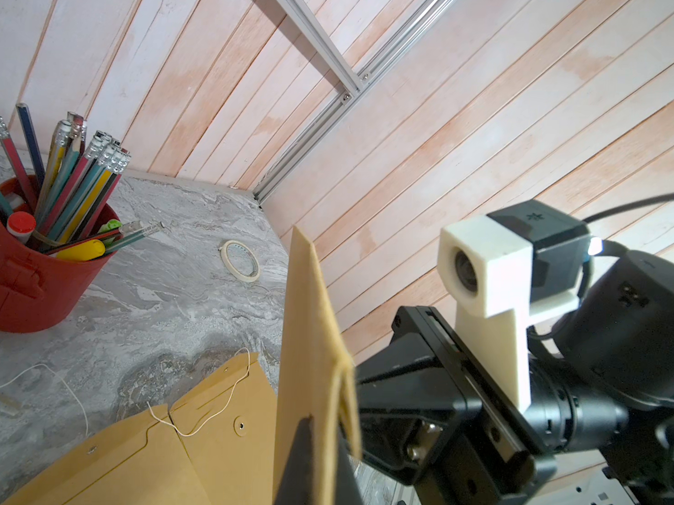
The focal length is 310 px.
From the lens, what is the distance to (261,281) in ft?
2.086

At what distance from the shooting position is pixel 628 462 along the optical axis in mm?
183

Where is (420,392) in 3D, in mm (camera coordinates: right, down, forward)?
(39, 63, 150)

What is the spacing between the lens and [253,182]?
846 millimetres

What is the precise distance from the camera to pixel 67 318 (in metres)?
0.317

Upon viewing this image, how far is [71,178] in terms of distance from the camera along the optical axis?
9.69 inches

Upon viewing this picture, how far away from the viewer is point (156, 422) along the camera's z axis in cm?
32.2

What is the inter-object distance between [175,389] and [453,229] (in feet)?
1.258

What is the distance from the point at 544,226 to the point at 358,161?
0.700 m

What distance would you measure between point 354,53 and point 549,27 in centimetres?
38.5

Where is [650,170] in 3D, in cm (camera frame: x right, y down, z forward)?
(57.7, -14.3, 61.0)

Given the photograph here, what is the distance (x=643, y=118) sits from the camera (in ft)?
1.990

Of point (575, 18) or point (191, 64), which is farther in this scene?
point (575, 18)

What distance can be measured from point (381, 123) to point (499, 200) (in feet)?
1.043

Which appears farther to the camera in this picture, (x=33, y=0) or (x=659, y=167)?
(x=659, y=167)

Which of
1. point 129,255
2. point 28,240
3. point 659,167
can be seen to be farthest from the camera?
point 659,167

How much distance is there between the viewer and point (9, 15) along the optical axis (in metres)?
0.305

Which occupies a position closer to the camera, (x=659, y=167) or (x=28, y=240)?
(x=28, y=240)

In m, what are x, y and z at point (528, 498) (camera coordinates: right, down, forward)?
(0.084, 0.102, 0.141)

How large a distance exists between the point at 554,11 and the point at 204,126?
0.717 metres

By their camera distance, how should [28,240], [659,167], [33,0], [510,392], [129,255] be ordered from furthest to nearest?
[659,167], [129,255], [33,0], [28,240], [510,392]

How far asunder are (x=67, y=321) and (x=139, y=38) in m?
0.353

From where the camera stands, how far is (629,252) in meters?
0.173
